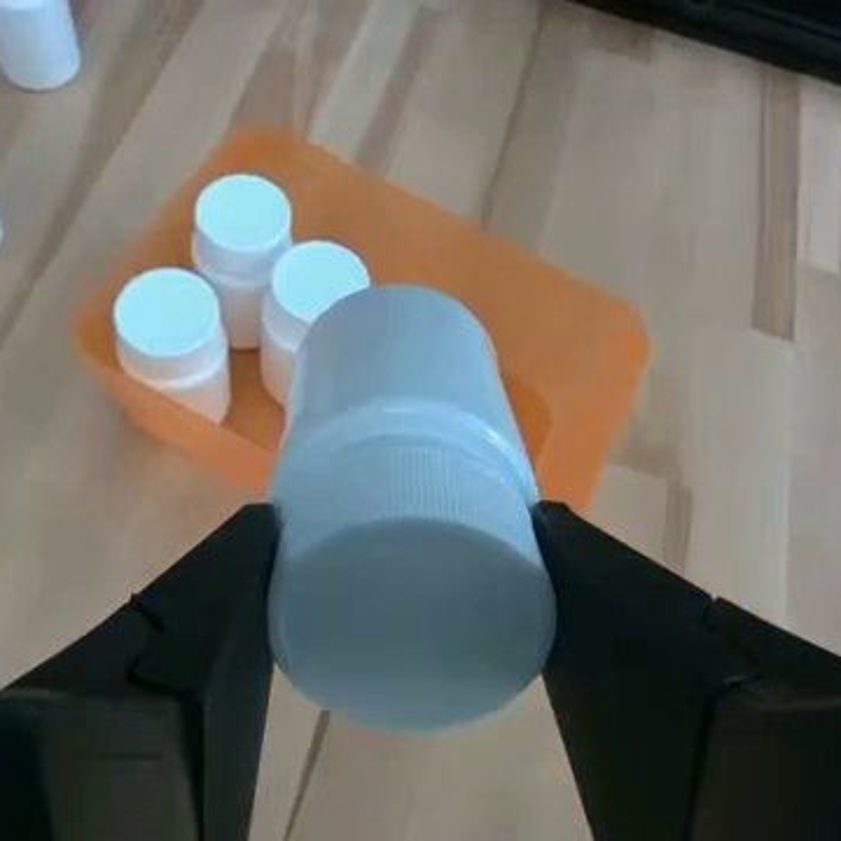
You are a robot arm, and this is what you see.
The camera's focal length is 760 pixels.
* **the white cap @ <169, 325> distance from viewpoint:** 25.7 cm
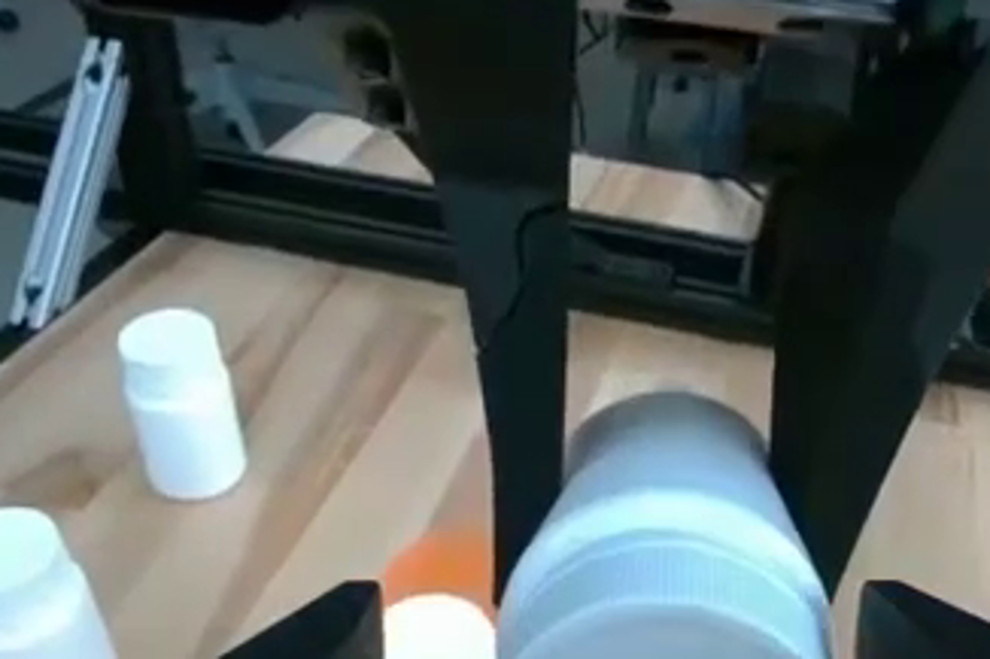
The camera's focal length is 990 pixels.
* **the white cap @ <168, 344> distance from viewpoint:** 37.0 cm
